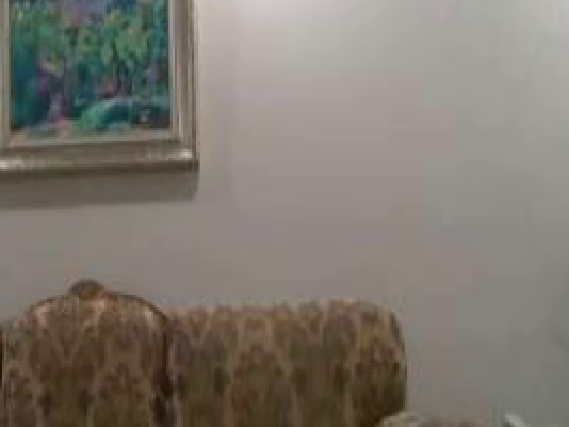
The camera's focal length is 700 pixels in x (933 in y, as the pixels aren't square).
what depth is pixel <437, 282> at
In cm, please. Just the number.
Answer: 258.9
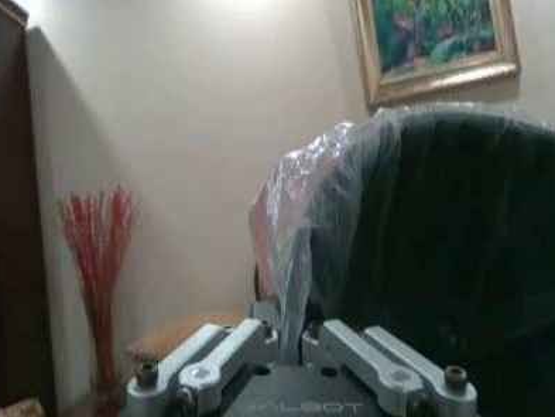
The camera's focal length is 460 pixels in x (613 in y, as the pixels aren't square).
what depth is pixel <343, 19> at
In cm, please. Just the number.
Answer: 235.2
